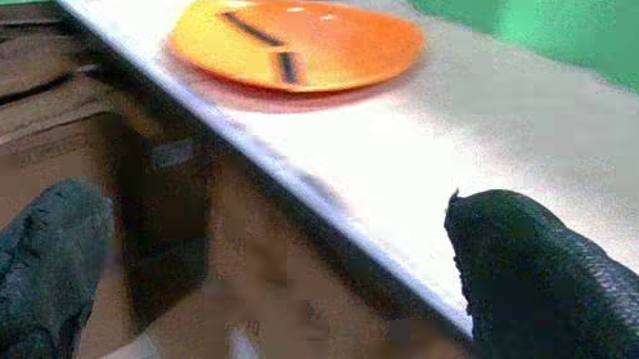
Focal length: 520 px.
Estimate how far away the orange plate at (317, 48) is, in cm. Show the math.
Physical size ~ 21.0 cm
Edges: (174, 30), (415, 61)
Apparent size = sqrt((415 - 174)**2 + (61 - 30)**2) = 243 px
Depth = focal length * physical size / apparent size = 520 * 21.0 / 243 = 44.9 cm
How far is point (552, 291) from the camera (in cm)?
6.9
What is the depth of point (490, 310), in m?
0.09
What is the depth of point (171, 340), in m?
0.98
